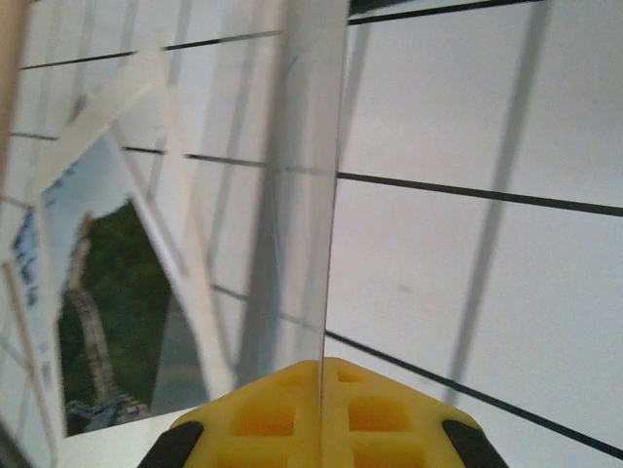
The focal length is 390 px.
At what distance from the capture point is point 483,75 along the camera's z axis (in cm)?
20.2

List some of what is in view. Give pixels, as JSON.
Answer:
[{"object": "clear pane", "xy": [309, 175]}]

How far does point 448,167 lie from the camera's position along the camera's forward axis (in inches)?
8.23

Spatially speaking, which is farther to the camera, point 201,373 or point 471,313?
point 201,373

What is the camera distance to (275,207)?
0.904ft

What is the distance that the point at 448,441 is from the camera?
0.057m

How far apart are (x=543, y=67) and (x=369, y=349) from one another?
17.4 centimetres

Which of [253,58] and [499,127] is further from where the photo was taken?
[253,58]

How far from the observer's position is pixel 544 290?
180 mm

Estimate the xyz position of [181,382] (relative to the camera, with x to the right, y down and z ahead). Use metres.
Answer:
(-0.108, 0.120, 0.319)

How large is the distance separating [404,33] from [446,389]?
20.4cm

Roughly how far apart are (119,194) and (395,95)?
0.302 meters

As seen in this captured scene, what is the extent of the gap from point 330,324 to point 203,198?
0.155 m

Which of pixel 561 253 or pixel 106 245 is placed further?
pixel 106 245

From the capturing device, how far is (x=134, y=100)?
1.293 feet

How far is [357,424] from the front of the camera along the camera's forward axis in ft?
0.232

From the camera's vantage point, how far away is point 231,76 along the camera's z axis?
31.3 cm

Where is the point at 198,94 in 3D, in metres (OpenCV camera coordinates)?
(-0.099, -0.126, 0.336)
